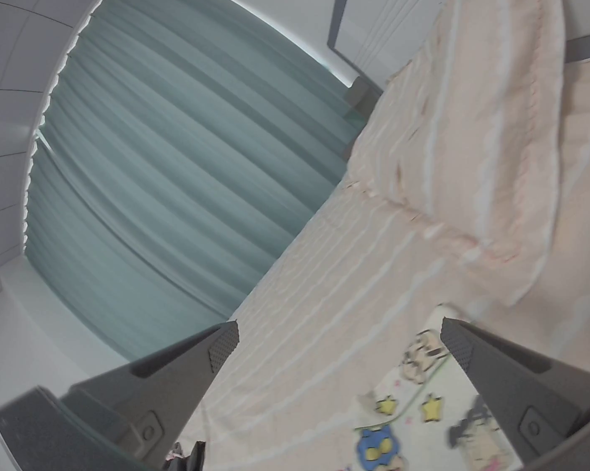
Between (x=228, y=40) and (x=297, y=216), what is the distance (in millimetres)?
1181

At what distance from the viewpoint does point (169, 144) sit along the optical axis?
1216 mm

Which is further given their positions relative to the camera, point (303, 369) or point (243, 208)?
point (243, 208)

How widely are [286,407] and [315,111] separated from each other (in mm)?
1329

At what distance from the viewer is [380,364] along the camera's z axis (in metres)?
0.204

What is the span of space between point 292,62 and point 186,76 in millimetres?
656

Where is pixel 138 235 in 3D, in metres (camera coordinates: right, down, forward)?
(-1.149, 0.021, 1.441)

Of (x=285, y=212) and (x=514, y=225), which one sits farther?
(x=285, y=212)

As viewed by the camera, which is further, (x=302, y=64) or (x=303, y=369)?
(x=302, y=64)

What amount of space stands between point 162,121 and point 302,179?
38.09 inches

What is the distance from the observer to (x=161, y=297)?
5.360ft

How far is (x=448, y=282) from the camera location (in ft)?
0.609

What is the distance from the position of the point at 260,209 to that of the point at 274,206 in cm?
9.5

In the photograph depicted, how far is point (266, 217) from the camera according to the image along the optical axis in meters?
1.357

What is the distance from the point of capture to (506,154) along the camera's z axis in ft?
0.411

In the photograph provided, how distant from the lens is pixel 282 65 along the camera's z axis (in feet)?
3.467

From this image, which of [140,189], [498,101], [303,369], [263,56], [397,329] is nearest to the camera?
[498,101]

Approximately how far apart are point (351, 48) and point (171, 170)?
1220 millimetres

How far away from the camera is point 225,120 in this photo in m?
1.167

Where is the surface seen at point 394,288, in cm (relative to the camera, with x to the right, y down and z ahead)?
(12.5, 7.0, 25.4)

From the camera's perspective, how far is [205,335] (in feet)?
0.263

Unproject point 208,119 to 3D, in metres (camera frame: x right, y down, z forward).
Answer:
(-0.536, -0.671, 1.163)

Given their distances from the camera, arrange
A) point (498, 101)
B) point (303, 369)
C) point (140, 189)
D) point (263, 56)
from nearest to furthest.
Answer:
point (498, 101) → point (303, 369) → point (263, 56) → point (140, 189)
